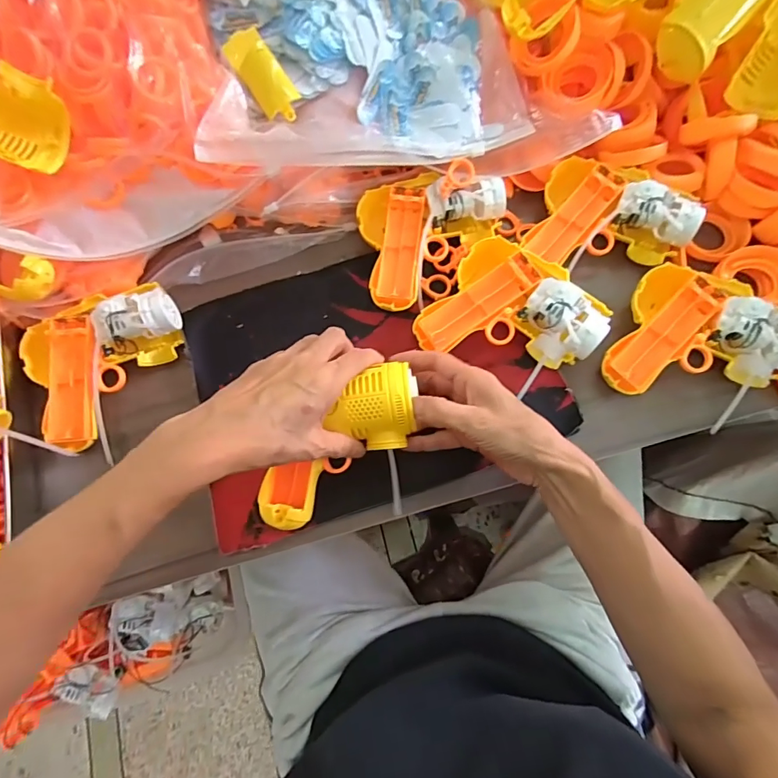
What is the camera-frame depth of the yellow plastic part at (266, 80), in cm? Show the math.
Edges: (233, 33), (292, 121)
Real size parallel to the image plane ≈ 9.0 cm
Size in pixels = √((292 − 233)² + (121 − 33)²) = 106 px
Focal length ≈ 440 px
Distance = focal length × real size ÷ size in pixels = 440 × 9.0 ÷ 106 = 37.4 cm
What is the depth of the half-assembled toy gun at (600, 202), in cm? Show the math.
Edges: (545, 195), (690, 243)
Real size parallel to the image plane ≈ 14.3 cm
Size in pixels = √((690 − 545)² + (243 − 195)²) = 153 px
Distance = focal length × real size ÷ size in pixels = 440 × 14.3 ÷ 153 = 41.1 cm
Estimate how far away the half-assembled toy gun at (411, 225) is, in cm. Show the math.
Edges: (420, 176), (420, 307)
Real size parallel to the image plane ≈ 12.3 cm
Size in pixels = 307 − 176 = 131 px
Distance = focal length × real size ÷ size in pixels = 440 × 12.3 ÷ 131 = 41.3 cm
